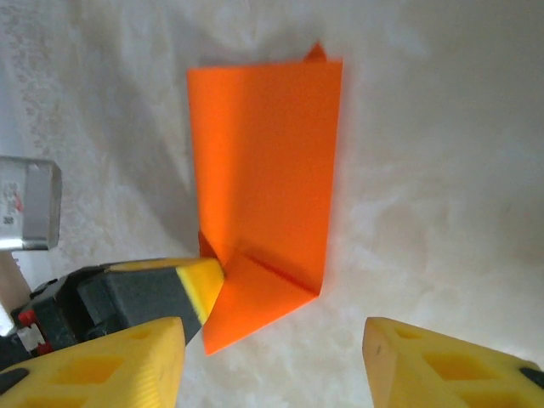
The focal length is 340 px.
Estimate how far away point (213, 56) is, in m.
0.18
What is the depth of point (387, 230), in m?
0.13
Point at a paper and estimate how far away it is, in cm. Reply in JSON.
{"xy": [264, 170], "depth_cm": 16.7}
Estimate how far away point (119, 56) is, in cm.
25.6
